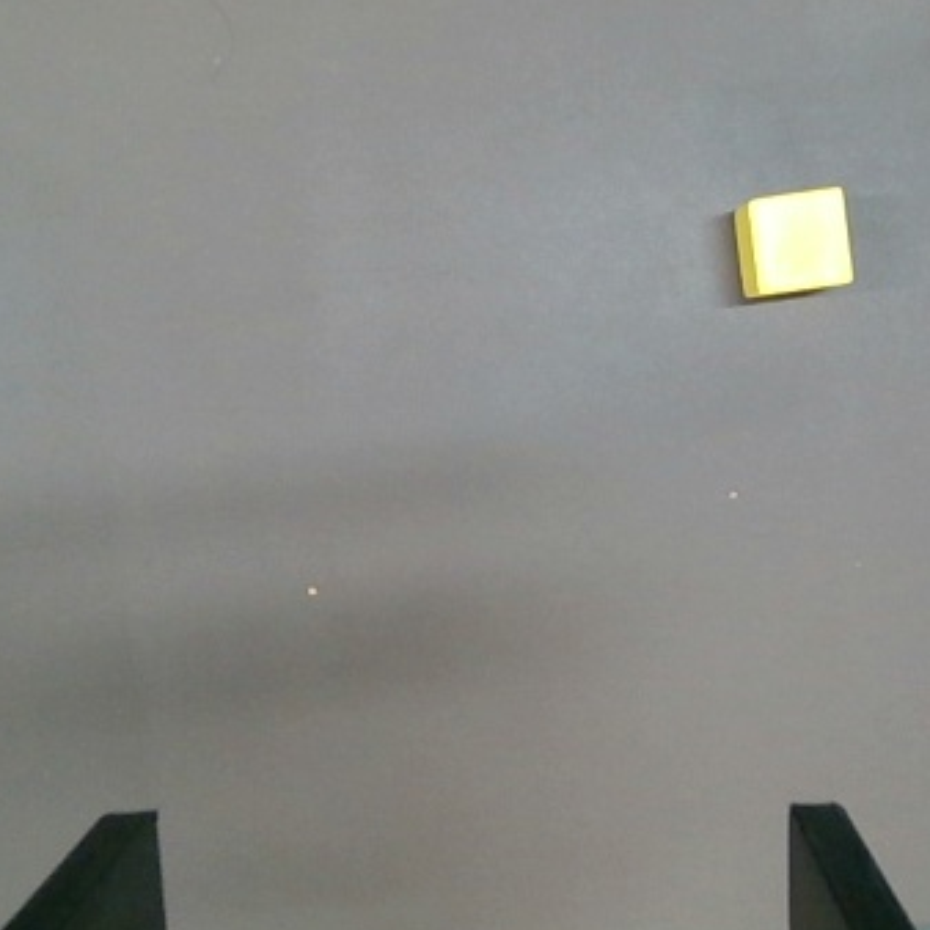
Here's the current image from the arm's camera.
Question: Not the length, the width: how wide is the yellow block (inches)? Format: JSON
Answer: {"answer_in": 2.2}

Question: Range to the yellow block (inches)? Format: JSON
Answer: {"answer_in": 21.4}

